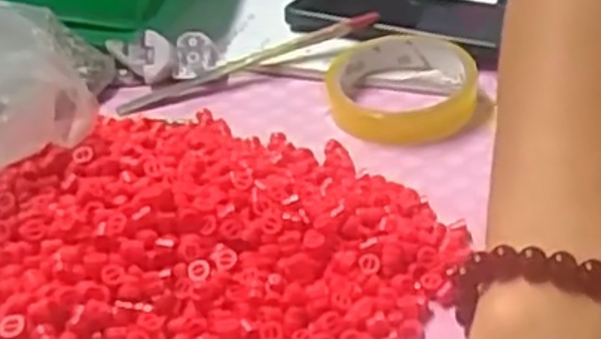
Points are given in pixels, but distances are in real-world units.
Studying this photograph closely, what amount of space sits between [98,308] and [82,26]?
0.30 meters

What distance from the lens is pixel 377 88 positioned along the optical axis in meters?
0.60

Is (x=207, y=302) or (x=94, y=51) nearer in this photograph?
(x=207, y=302)

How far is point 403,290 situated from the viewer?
1.366 ft

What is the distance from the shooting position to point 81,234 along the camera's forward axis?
1.390ft

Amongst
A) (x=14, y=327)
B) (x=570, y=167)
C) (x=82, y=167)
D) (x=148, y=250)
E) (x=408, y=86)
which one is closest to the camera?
(x=570, y=167)

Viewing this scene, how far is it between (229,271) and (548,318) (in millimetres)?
219

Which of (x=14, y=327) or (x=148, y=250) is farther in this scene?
(x=148, y=250)

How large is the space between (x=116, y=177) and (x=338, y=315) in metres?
0.14

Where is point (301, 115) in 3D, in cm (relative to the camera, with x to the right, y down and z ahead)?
(0.1, -3.4, 57.4)

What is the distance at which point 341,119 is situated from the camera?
0.55 m

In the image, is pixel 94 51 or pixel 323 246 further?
pixel 94 51

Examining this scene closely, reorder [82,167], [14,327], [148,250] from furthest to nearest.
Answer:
[82,167] → [148,250] → [14,327]

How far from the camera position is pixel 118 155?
0.48 metres

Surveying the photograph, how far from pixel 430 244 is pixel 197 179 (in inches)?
4.74

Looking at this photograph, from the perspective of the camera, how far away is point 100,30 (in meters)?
0.65

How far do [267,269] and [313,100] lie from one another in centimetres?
19.1

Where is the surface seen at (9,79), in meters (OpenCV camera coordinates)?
(-0.137, -0.044, 0.459)

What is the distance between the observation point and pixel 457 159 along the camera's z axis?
520 millimetres

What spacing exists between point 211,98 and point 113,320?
23.2 cm

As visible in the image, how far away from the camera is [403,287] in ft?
1.37

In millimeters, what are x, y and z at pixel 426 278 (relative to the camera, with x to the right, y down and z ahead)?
(57, 49, 423)

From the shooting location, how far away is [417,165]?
51.5 centimetres
